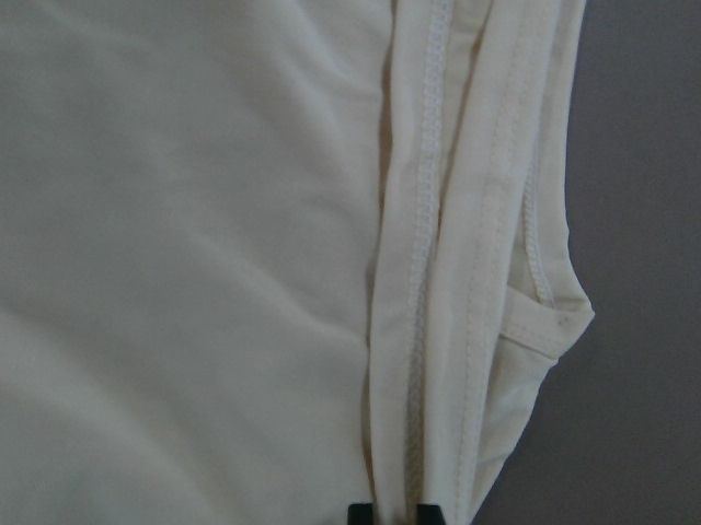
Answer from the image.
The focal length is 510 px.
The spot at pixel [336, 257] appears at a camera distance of 16.3 centimetres.
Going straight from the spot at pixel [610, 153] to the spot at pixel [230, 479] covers 17.5 centimetres.
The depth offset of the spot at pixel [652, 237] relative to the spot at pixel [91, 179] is 4.3 centimetres.
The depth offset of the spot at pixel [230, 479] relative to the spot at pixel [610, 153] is -3.8 centimetres.
